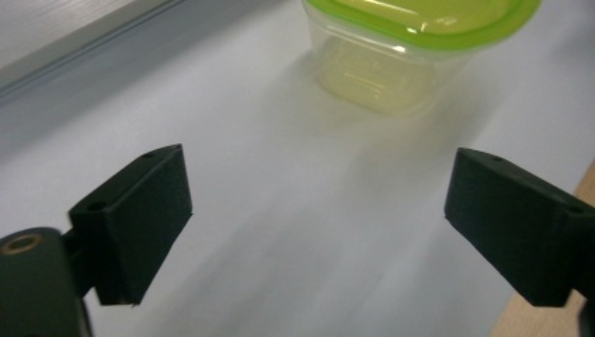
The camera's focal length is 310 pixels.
what is distance of pixel 529,34 to the camera
Use cm.
approximately 20.3 cm
How far from the camera would you say pixel 226,254 is (cm)?
approximately 13.2 cm
Estimate the camera's range to pixel 56,117. Use cm.
approximately 16.1 cm
What's the distance from my viewpoint to pixel 533,98 (cm)?
approximately 17.9 cm
What's the 3D distance pixel 226,254 to pixel 529,34 (cm)?
approximately 23.7 cm
camera to pixel 110,195 longer than camera to pixel 444,200?
no
I'd like the distance from the camera to pixel 309,172. Use cm.
approximately 15.2 cm
Estimate the real-world distance between pixel 444,200 and pixel 309,172. Use cm.
approximately 6.7 cm
